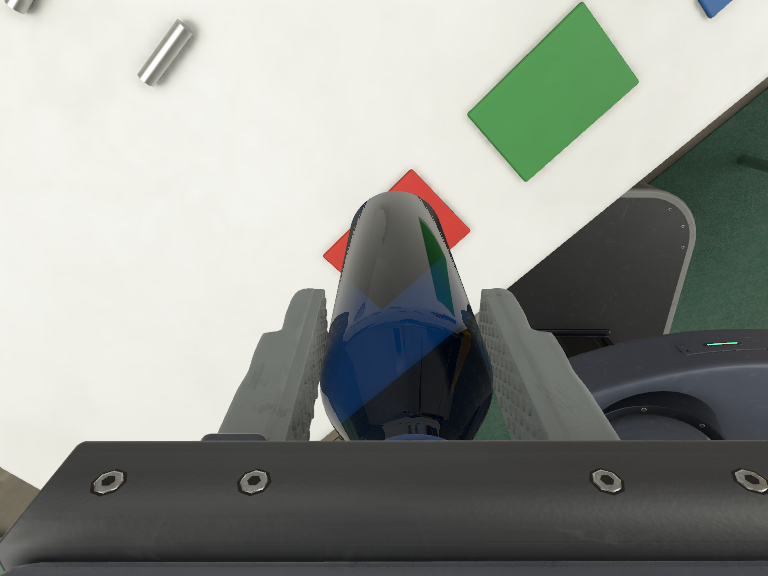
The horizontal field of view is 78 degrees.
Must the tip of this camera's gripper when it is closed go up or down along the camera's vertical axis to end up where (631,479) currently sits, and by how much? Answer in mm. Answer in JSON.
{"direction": "down", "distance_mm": 19}

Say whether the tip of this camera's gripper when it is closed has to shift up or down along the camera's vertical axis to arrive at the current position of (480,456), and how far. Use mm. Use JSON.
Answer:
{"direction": "down", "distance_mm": 17}

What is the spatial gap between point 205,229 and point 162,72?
0.488ft

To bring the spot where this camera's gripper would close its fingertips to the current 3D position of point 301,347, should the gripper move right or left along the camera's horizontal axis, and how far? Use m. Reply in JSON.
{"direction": "left", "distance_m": 0.028}

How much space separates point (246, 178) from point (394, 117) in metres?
0.157

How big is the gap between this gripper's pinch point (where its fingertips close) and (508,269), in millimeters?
372

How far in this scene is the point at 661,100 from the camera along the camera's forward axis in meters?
0.441

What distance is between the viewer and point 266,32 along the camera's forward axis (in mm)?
417

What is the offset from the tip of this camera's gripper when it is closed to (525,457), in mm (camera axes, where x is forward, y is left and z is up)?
(-91, -15, -17)

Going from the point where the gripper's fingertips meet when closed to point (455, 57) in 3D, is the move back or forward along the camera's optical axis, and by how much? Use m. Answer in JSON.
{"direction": "forward", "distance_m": 0.262}

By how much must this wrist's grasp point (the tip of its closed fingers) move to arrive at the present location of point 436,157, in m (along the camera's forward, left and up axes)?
(0.299, -0.045, 0.136)

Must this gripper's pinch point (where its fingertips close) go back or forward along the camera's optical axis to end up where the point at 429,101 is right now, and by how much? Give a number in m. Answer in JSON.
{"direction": "forward", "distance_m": 0.277}

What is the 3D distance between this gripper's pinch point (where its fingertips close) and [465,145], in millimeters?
336

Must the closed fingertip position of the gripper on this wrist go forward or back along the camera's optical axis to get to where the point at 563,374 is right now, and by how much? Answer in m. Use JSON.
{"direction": "back", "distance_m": 0.050}

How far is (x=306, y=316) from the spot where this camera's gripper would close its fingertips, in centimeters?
3.7

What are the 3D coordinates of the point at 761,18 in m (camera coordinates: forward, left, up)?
(0.413, -0.328, 0.234)

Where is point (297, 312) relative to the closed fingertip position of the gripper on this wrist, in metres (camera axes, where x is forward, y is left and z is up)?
(-0.021, 0.032, 0.002)

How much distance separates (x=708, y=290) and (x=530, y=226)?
1.181 meters

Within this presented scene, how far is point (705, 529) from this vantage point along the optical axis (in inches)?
2.40

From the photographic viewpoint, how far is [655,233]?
3.437ft
